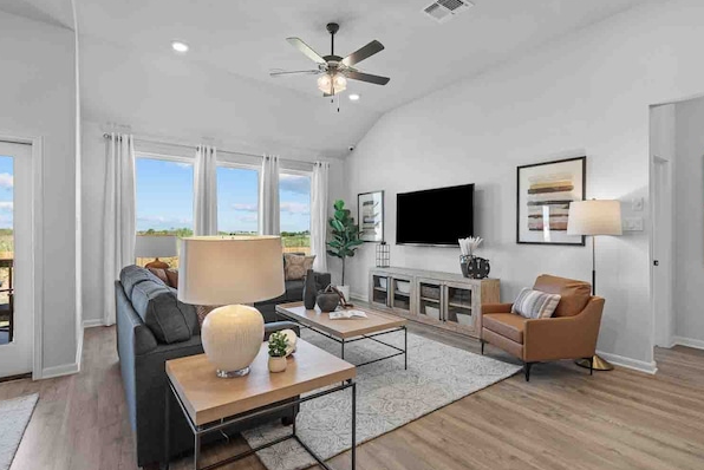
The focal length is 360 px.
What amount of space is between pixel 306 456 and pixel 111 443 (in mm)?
1190

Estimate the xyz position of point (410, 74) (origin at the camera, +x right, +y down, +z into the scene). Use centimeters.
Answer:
(77, -211, 482)

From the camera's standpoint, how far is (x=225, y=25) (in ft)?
12.0

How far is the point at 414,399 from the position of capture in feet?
8.95

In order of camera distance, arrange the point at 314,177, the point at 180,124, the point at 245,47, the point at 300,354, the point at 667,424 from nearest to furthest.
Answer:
the point at 300,354 → the point at 667,424 → the point at 245,47 → the point at 180,124 → the point at 314,177

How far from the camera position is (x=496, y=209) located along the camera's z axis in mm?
4630

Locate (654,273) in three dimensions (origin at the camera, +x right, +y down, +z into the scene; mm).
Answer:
(3306, 420, 4012)

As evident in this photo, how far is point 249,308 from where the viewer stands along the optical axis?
1699 mm

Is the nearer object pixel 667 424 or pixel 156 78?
pixel 667 424

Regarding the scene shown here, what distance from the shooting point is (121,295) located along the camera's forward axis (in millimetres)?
2907

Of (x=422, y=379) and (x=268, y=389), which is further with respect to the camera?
(x=422, y=379)

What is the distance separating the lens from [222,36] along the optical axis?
385 centimetres

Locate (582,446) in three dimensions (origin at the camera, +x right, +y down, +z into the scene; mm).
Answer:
(1365, 1254, 2164)

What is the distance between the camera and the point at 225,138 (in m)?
5.82

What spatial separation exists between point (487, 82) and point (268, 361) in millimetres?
4474

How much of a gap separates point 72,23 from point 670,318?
6.63 m

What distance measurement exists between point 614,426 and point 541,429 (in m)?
0.49

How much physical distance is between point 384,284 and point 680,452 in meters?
3.84

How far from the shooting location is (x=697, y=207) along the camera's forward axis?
4.04m

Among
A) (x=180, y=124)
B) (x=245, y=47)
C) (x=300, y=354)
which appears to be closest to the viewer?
(x=300, y=354)

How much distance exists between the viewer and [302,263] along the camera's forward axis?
214 inches

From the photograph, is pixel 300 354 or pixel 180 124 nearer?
pixel 300 354

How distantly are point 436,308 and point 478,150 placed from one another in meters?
2.16
